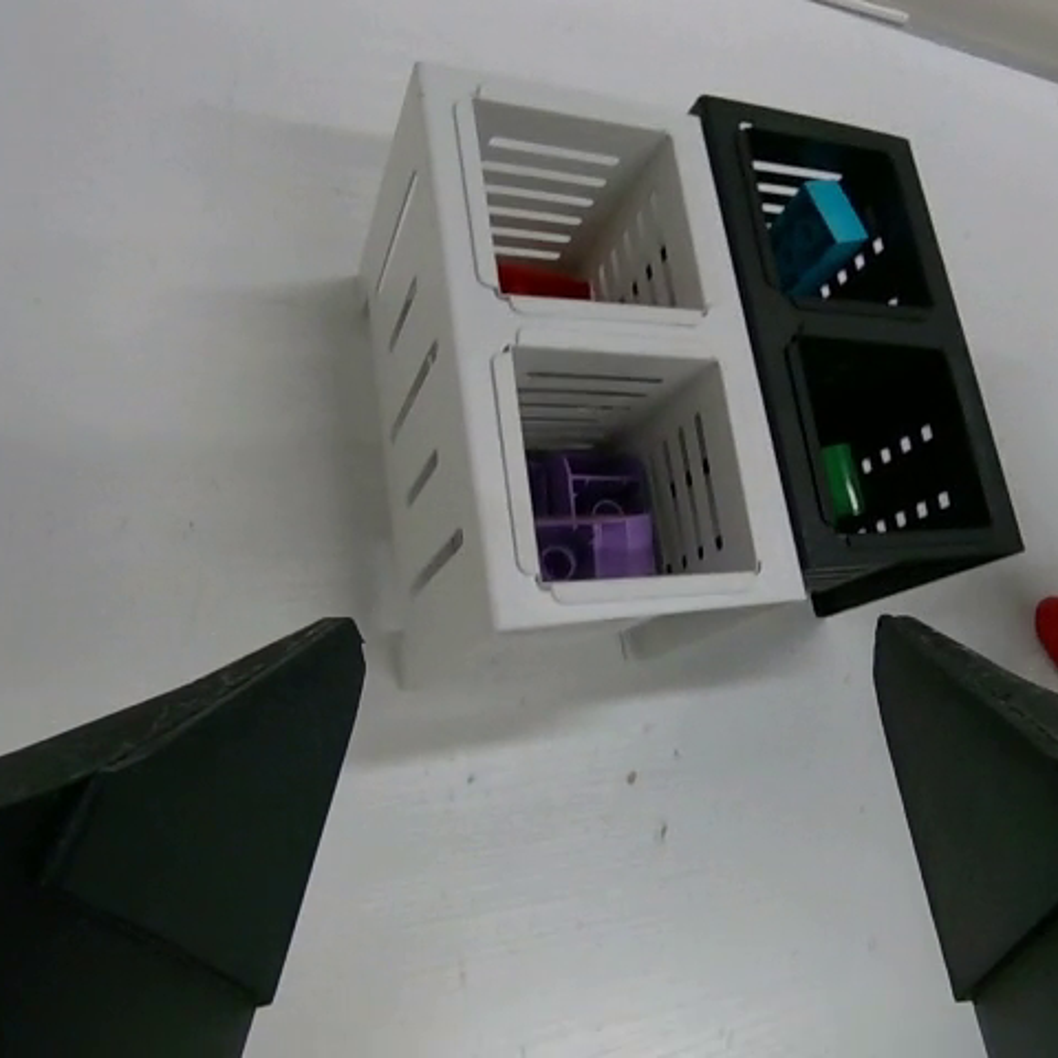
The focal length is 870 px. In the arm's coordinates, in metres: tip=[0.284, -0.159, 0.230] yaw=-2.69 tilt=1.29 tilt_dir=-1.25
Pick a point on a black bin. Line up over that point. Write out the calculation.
Black bin: pixel (862, 358)
Where the gripper would land: (396, 771)
Error right in the picture ≈ 0.142 m
Error up in the picture ≈ 0.150 m
Picture right, in the arm's axes = (cos(yaw), sin(yaw)) = (cos(-2.69), sin(-2.69)) = (-0.900, -0.436)
Picture up, in the arm's axes = (-sin(yaw), cos(yaw)) = (0.436, -0.900)
Move = error right * picture right + error up * picture up = 0.142 * (-0.900, -0.436) + 0.150 * (0.436, -0.900) = (-0.062, -0.197) m
Goal = tip + move = (0.284, -0.159) + (-0.062, -0.197) = (0.222, -0.356) m
Distance to move = sqrt((-0.062)^2 + (-0.197)^2) = 0.207 m
Lined up to begin with (within 0.02 m)? 0.207 >= 0.02, so no
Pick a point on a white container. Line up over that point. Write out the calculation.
White container: pixel (567, 181)
Where the gripper would land: (396, 771)
Error right in the picture ≈ 0.025 m
Error up in the picture ≈ 0.210 m
Picture right, in the arm's axes = (cos(yaw), sin(yaw)) = (cos(-2.69), sin(-2.69)) = (-0.900, -0.436)
Picture up, in the arm's axes = (-sin(yaw), cos(yaw)) = (0.436, -0.900)
Move = error right * picture right + error up * picture up = 0.025 * (-0.900, -0.436) + 0.210 * (0.436, -0.900) = (0.069, -0.200) m
Goal = tip + move = (0.284, -0.159) + (0.069, -0.200) = (0.353, -0.359) m
Distance to move = sqrt(0.069^2 + (-0.200)^2) = 0.212 m
Lined up to begin with (within 0.02 m)? 0.212 >= 0.02, so no
